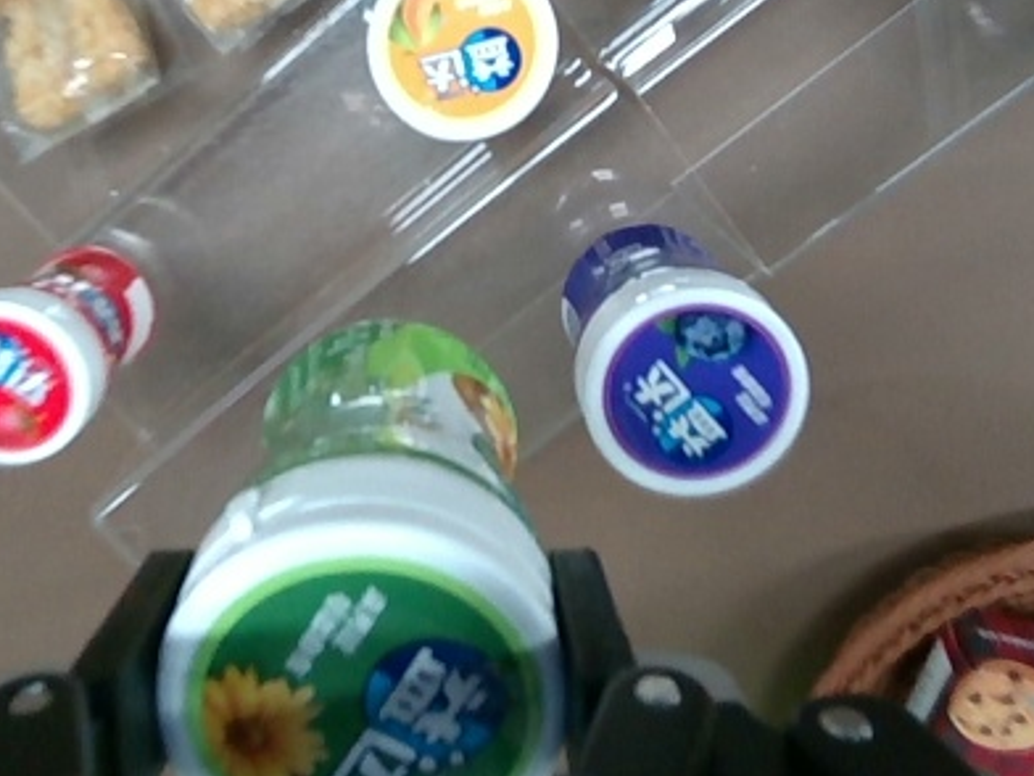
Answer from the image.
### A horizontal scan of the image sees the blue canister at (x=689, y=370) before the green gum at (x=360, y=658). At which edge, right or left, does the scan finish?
Left

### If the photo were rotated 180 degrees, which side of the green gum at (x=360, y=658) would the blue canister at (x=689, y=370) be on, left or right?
Left

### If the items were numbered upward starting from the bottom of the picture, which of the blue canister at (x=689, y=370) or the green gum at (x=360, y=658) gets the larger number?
The blue canister

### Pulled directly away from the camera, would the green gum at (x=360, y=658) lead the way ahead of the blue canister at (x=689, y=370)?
No

